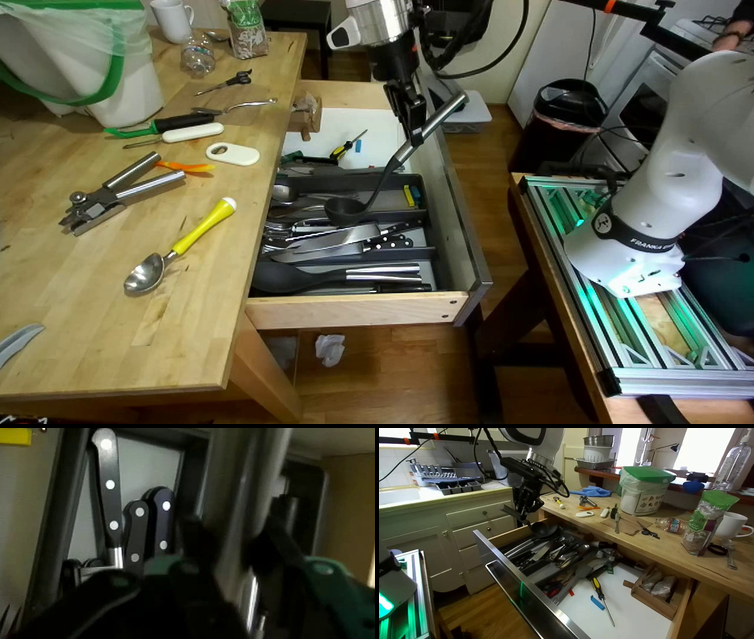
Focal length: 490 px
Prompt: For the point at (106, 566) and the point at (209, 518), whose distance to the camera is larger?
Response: the point at (106, 566)

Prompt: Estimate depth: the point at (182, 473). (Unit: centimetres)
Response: 43.7 centimeters

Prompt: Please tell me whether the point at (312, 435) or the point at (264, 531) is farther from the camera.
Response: the point at (312, 435)

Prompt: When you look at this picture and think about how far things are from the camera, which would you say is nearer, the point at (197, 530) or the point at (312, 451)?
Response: the point at (197, 530)

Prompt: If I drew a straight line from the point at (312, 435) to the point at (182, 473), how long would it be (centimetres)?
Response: 11.3 centimeters

